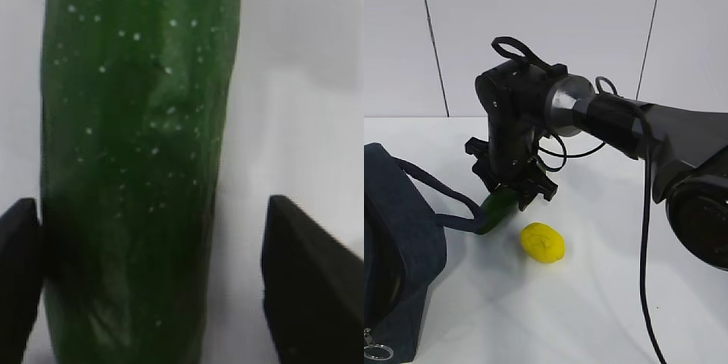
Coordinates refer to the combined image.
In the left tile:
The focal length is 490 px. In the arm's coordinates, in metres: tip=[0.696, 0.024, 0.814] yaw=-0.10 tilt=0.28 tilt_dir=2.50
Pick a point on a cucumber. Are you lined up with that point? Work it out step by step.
Cucumber: at (137, 136)
Spot straight below the gripper: (149, 231)
Error right in the picture ≈ 0.000 m
Error up in the picture ≈ 0.028 m
Picture right, in the arm's axes = (cos(yaw), sin(yaw)) = (cos(-0.10), sin(-0.10)) = (0.995, -0.100)
Picture up, in the arm's axes = (-sin(yaw), cos(yaw)) = (0.100, 0.995)
Move = error right × picture right + error up × picture up = 0.000 × (0.995, -0.100) + 0.028 × (0.100, 0.995) = (0.003, 0.028) m
Goal = tip + move = (0.696, 0.024) + (0.003, 0.028) = (0.699, 0.052) m
Distance to move = √(0.003² + 0.028²) = 0.028 m
Lined up (within 0.02 m)? 0.028 ≥ 0.02, so no
